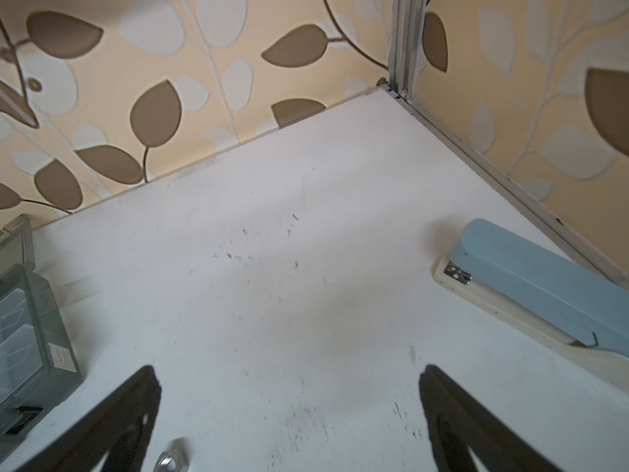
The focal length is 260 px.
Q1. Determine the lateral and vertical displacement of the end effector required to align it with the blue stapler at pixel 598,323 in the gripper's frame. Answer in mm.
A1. It's 207 millimeters to the right and 42 millimeters down in the gripper's frame.

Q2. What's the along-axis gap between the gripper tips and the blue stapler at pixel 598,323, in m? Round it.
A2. Approx. 0.07 meters.

